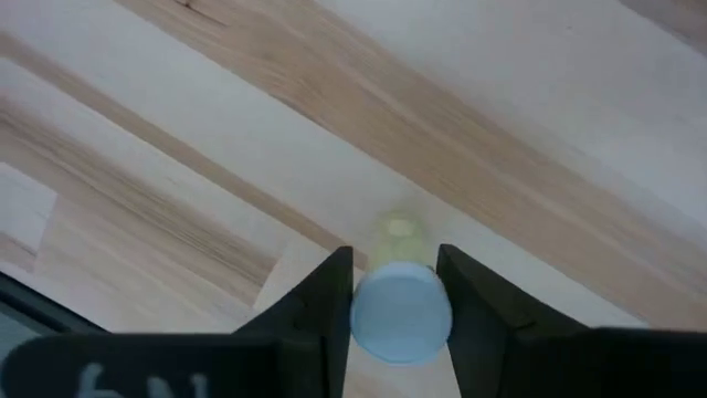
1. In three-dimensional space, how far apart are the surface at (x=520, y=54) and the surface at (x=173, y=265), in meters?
It's about 0.174 m.
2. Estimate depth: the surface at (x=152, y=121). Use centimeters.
Looks like 15.1 cm.
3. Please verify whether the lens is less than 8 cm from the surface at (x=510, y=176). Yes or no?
No
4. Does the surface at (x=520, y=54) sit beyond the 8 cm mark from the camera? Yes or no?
Yes
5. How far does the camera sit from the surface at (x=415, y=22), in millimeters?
I'd say 132 mm.
